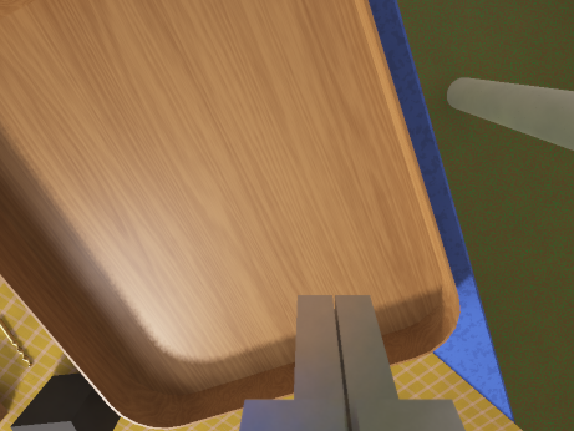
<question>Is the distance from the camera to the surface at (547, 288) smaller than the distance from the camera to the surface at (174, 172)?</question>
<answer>no</answer>
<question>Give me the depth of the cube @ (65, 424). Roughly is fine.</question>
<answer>289 mm</answer>
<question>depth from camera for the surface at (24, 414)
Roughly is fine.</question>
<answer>303 mm</answer>
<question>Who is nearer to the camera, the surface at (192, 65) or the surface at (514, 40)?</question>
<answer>the surface at (192, 65)</answer>
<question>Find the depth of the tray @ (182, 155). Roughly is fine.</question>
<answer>248 mm</answer>
